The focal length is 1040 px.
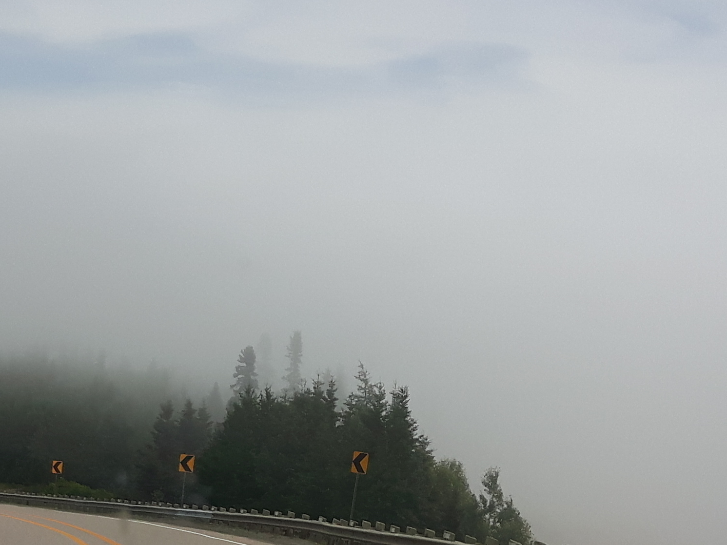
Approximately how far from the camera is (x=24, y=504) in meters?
74.0

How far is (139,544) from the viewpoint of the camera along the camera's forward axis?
2492cm

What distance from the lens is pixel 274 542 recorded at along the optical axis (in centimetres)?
3328

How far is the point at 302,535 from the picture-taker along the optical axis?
3701cm

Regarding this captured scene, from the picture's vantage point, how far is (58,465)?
70434 mm

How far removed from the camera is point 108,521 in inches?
1718

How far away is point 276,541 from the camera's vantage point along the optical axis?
33.8 metres

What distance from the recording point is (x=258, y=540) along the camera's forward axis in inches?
1330
